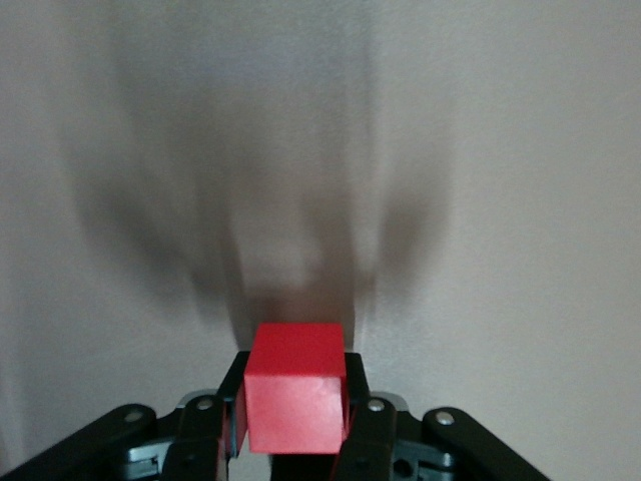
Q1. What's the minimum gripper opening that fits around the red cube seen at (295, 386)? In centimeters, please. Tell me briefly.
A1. I'd put it at 3.5 cm.

